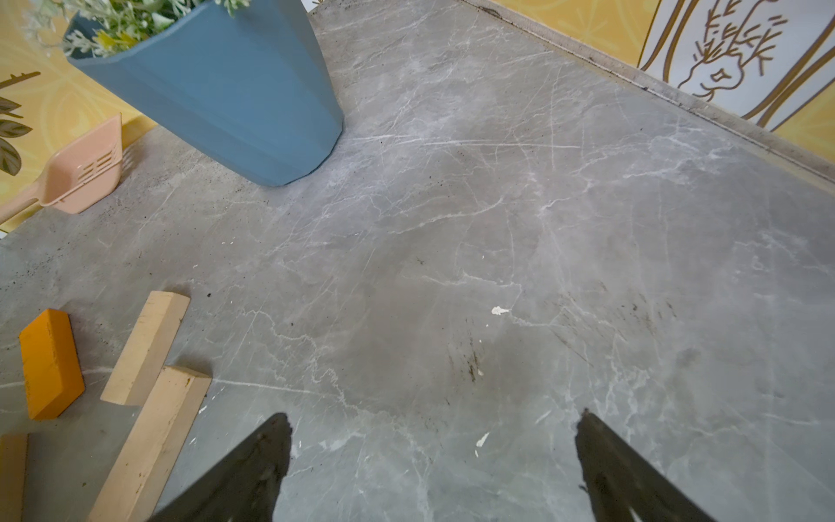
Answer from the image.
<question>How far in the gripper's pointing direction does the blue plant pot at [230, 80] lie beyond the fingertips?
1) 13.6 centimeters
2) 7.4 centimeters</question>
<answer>1) 13.6 centimeters</answer>
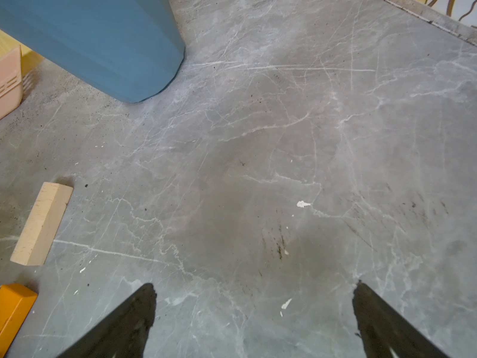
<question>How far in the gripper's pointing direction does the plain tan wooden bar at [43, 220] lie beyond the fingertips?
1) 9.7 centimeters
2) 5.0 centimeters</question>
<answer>1) 9.7 centimeters</answer>
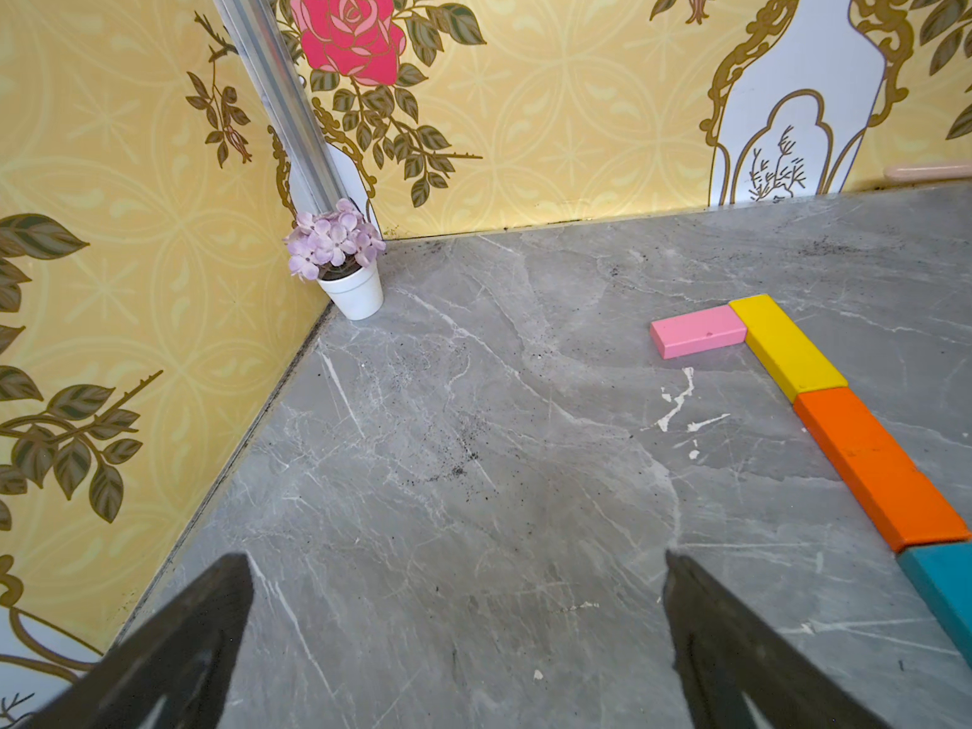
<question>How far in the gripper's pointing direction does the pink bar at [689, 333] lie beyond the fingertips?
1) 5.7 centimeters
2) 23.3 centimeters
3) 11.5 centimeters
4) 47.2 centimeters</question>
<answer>2) 23.3 centimeters</answer>
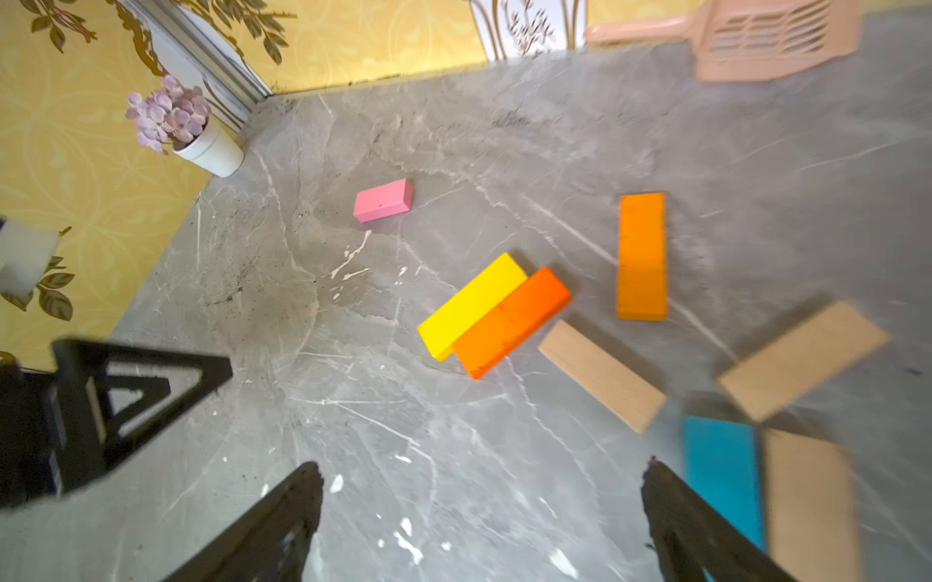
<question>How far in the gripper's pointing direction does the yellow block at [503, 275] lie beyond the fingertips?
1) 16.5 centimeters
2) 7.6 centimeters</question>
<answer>1) 16.5 centimeters</answer>
